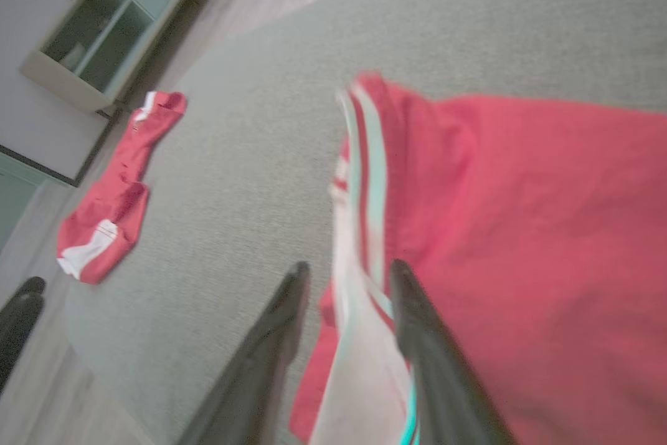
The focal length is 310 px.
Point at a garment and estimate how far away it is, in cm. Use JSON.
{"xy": [98, 230], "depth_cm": 36.4}
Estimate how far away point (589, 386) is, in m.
0.100
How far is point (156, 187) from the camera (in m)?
0.378
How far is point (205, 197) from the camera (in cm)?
30.0
